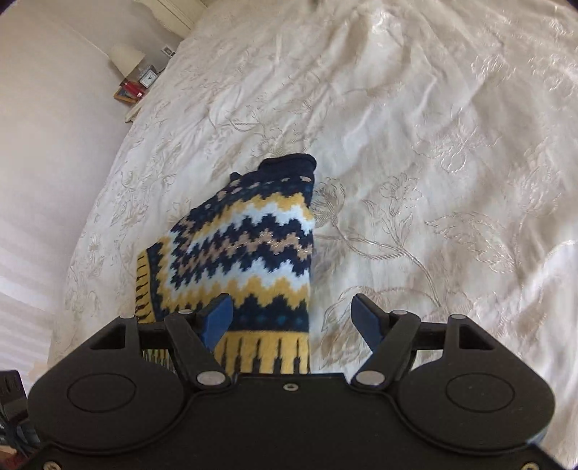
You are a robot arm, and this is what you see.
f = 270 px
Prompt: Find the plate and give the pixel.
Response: I'd need a view that shows the plate, and this one doesn't.

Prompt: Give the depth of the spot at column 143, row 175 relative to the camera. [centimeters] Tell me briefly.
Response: About 46.4 centimetres from the camera.

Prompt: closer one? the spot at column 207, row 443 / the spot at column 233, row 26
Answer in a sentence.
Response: The nearer one is the spot at column 207, row 443.

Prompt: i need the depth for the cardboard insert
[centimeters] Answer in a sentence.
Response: I'd need a view that shows the cardboard insert, and this one doesn't.

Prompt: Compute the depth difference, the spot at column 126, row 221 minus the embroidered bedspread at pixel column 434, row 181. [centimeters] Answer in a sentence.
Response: My estimate is 25.3 centimetres.

